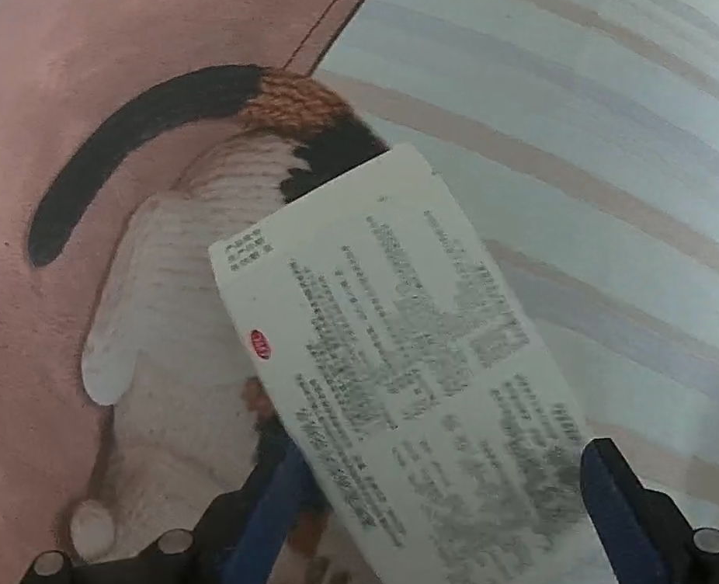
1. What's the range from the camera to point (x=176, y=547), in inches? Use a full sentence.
Relative to the camera, point (x=176, y=547) sits at a depth of 2.6 in.
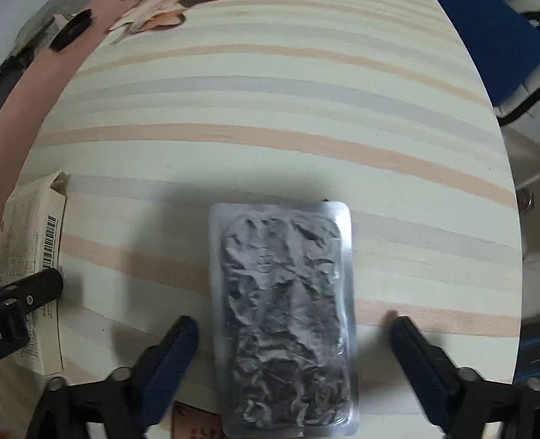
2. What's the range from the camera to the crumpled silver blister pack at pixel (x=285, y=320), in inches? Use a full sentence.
Relative to the camera, the crumpled silver blister pack at pixel (x=285, y=320) sits at a depth of 3.6 in.
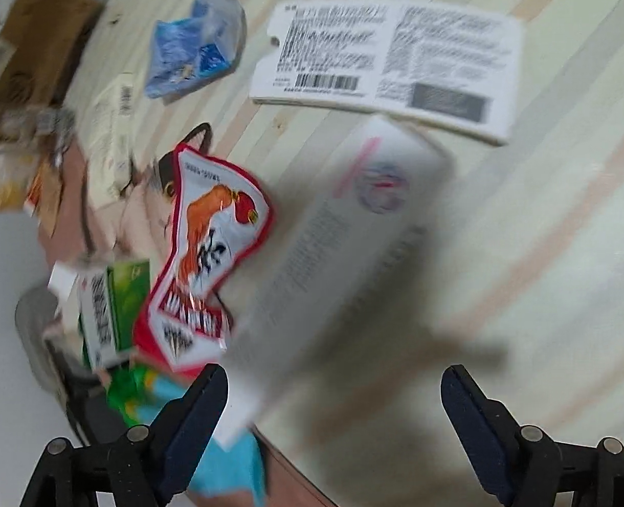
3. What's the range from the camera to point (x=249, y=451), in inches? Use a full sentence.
Relative to the camera, point (x=249, y=451) sits at a depth of 8.7 in.
